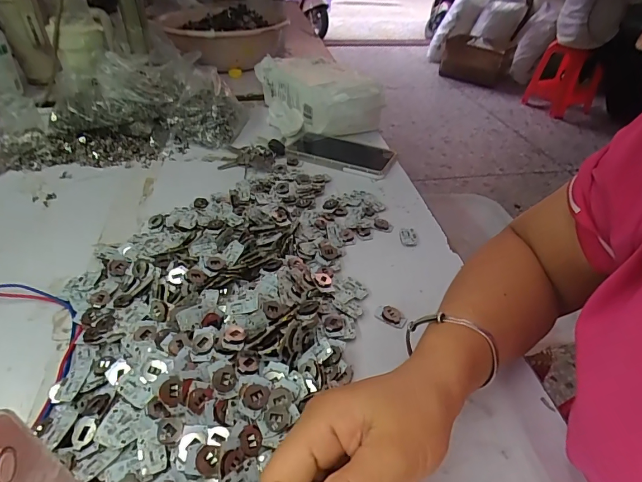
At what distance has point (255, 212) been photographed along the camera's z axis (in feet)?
1.581

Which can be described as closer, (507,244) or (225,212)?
(507,244)

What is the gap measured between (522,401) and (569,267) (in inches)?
4.74

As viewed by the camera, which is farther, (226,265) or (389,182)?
(389,182)

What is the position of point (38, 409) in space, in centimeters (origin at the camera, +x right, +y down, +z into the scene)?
(-21.7, 12.9, 30.5)

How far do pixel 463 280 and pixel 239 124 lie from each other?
499 millimetres

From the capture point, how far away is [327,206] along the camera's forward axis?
0.513 metres

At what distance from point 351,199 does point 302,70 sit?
0.334 metres

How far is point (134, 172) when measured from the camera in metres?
0.600

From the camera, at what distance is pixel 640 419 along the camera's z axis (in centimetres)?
20.1

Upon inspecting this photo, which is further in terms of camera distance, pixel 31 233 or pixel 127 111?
pixel 127 111

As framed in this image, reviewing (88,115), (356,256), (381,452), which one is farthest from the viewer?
(88,115)

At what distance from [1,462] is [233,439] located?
0.138 m

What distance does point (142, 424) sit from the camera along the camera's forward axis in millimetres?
287

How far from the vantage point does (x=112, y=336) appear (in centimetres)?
34.6

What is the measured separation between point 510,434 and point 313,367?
0.159 meters

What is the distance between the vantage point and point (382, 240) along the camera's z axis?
1.566 feet

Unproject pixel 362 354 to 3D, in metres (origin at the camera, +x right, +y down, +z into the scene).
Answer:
(0.037, 0.101, 0.353)

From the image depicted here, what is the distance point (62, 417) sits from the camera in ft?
0.956

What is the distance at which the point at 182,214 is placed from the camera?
1.612 ft

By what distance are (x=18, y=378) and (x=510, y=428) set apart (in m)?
0.400

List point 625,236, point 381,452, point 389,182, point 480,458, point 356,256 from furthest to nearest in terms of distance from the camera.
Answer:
1. point 389,182
2. point 356,256
3. point 480,458
4. point 625,236
5. point 381,452

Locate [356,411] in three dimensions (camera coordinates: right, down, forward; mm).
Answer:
(19, 90, 211)
